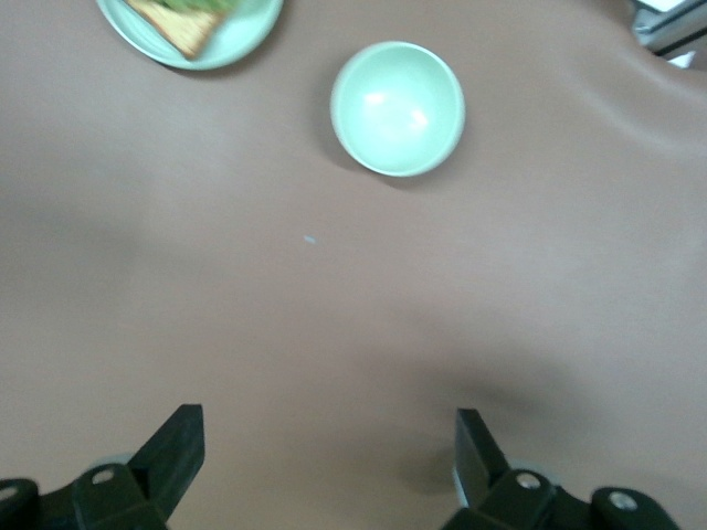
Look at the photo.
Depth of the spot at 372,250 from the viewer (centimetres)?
51.6
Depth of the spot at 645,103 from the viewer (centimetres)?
51.1
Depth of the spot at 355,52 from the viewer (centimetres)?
48.7
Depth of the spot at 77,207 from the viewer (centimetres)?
49.1
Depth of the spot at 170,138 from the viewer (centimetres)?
48.8
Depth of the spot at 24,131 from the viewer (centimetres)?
47.8
